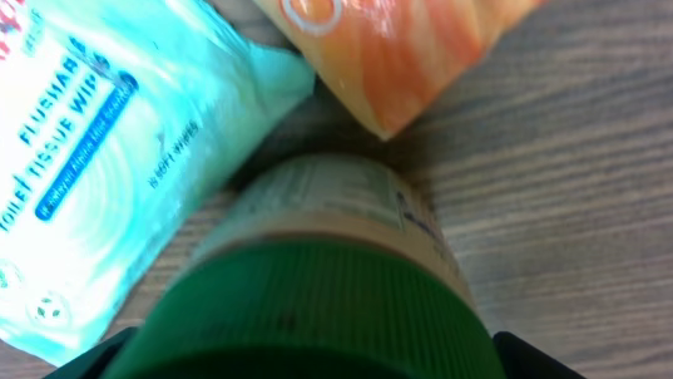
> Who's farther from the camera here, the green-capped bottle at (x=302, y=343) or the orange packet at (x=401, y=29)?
The orange packet
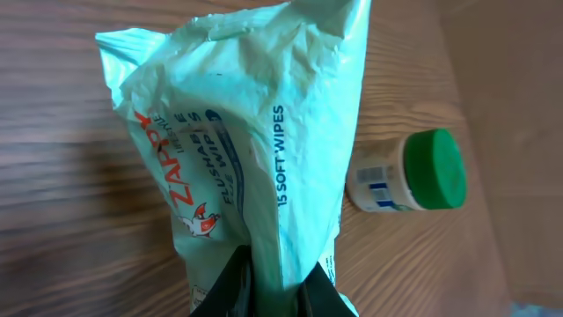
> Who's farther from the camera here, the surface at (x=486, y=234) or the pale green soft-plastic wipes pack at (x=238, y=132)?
The surface at (x=486, y=234)
